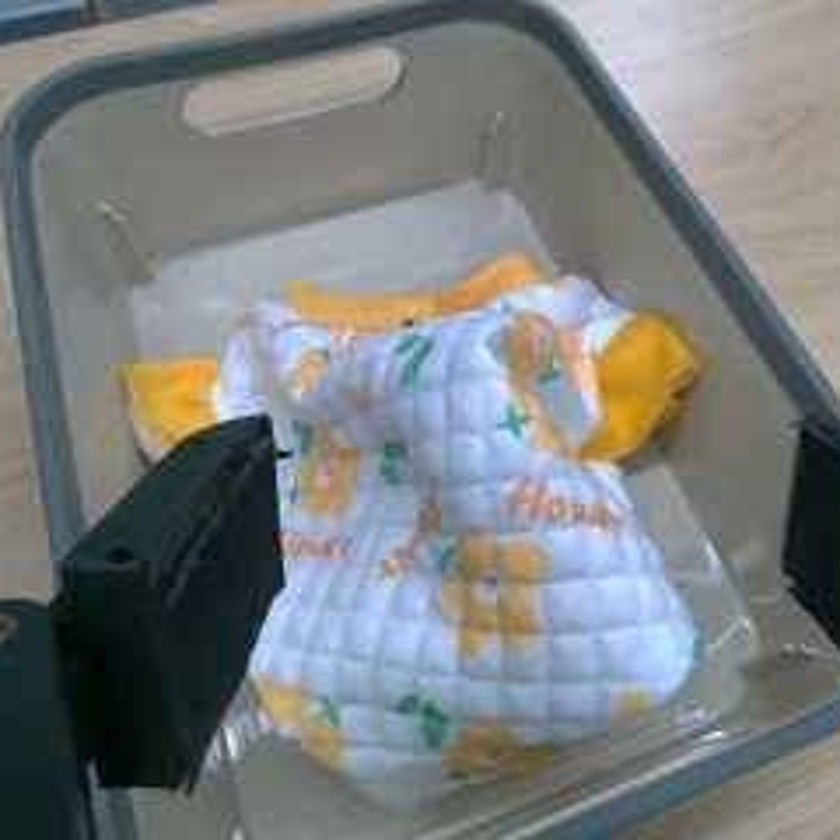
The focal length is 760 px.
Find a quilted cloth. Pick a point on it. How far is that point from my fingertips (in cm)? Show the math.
Where the fingertips would meet: pixel (520, 470), depth ≈ 11.4 cm
Quilted cloth: pixel (477, 635), depth ≈ 17.2 cm
Forward = object depth - fingertip depth = 17.2 - 11.4 = 5.8 cm
Right of the fingertips ≈ -0.5 cm
Down from the fingertips ≈ 4.1 cm
Total distance = √(forward² + right² + down²) = √(5.8² + (-0.5)² + 4.1²) = 7.1 cm
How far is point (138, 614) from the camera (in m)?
0.065
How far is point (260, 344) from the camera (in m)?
0.255
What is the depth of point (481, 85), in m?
0.303
